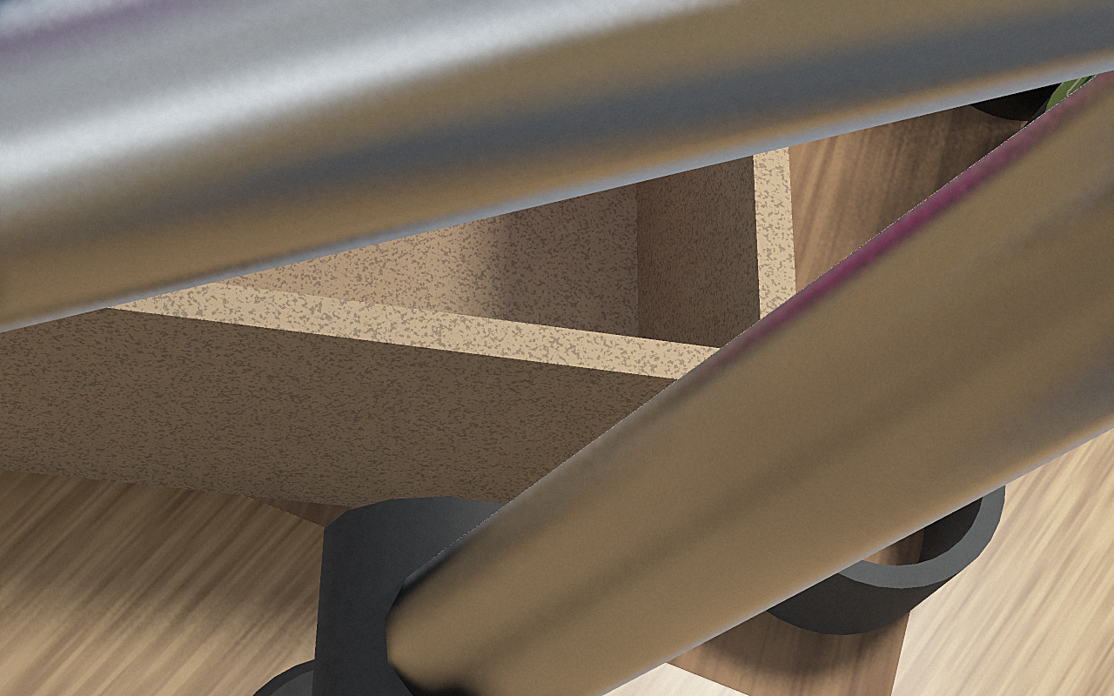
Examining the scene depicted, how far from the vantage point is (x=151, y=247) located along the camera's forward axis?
9.15 inches

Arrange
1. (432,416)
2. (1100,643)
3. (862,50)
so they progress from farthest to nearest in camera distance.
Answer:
1. (1100,643)
2. (432,416)
3. (862,50)

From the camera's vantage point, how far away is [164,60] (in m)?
0.220

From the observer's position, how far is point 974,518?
68.0 centimetres

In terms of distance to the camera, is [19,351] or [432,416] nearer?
[19,351]

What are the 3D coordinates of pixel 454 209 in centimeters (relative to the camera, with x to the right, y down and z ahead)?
(-1.1, -1.5, 23.1)

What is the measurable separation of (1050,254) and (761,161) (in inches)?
13.25

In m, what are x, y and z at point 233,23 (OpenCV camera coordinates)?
(-0.034, -0.034, 0.218)

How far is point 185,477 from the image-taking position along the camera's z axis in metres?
0.652

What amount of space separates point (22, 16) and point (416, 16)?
0.045 metres

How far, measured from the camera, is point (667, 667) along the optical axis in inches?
26.71

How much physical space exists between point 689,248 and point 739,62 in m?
0.470

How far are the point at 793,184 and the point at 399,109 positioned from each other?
22.48 inches

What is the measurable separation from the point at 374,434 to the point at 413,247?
0.374 feet

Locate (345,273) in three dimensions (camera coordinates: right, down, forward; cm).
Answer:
(-7.2, -2.5, 70.6)

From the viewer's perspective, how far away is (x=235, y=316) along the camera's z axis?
558 millimetres

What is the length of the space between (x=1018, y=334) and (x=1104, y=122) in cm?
3.5

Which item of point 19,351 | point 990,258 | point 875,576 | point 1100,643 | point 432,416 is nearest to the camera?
point 990,258

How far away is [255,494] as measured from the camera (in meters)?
0.664

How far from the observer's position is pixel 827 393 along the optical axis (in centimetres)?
33.7

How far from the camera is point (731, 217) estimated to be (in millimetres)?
641
